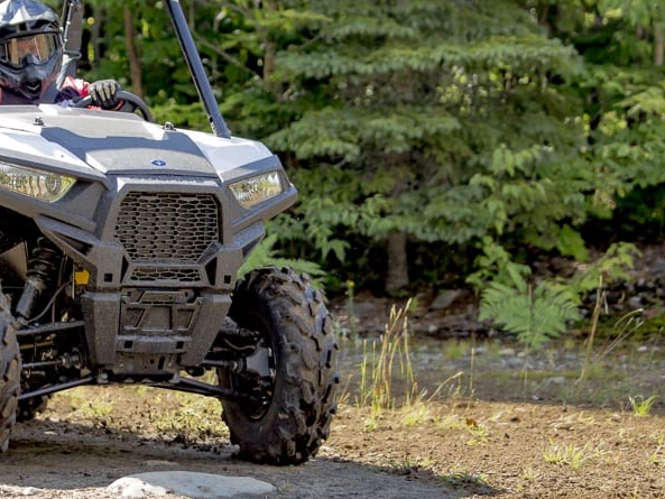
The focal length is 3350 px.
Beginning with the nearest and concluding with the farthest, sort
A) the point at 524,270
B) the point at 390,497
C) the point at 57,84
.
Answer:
the point at 390,497 → the point at 57,84 → the point at 524,270

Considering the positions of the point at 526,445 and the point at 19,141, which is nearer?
the point at 19,141

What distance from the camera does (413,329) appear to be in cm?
2970

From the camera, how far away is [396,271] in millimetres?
30903

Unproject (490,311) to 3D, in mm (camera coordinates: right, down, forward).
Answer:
(1250, 488, 26577)

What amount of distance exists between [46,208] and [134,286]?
2.07 feet

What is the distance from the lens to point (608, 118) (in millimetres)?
31049

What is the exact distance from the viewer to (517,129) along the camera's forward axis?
29429mm

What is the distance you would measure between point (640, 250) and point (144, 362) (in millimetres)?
18350

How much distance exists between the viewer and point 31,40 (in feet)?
50.7

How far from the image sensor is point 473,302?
3066 centimetres

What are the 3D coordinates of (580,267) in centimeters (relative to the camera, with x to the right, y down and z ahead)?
(216, 16, 2931)

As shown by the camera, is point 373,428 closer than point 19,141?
No

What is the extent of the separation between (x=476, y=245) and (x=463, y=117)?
1244mm

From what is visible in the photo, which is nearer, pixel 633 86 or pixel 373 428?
pixel 373 428

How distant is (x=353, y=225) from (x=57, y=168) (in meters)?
15.8

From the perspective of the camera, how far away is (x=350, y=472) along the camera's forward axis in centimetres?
1464

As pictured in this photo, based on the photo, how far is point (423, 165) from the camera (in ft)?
98.1

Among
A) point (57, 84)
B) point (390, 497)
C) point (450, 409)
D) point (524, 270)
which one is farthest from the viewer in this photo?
point (524, 270)

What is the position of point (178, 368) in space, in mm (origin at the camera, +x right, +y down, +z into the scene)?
(-647, 501, 14129)

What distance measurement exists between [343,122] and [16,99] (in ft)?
41.8

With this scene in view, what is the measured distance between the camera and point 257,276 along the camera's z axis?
49.1 ft

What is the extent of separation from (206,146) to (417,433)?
11.3 ft
